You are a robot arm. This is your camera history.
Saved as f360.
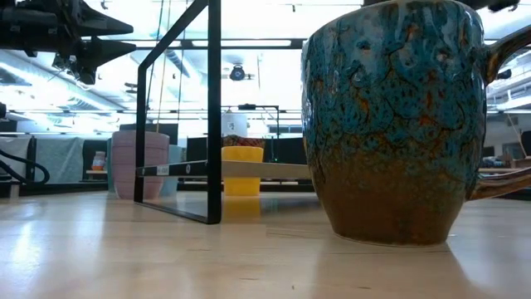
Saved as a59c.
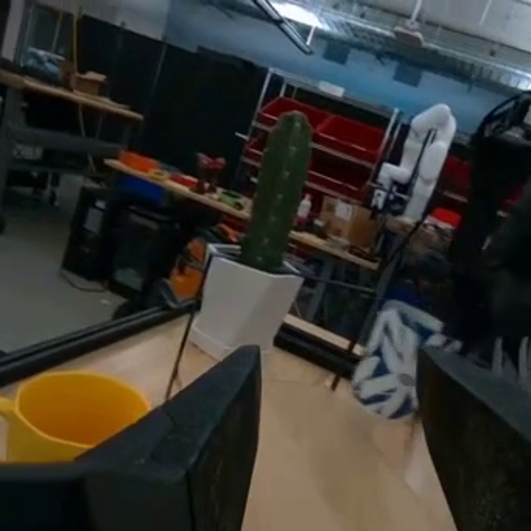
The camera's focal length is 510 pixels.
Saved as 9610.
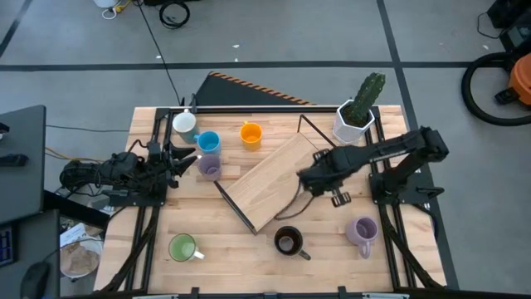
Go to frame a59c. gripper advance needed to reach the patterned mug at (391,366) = 36.6 centimetres
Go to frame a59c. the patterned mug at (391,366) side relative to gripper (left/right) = right
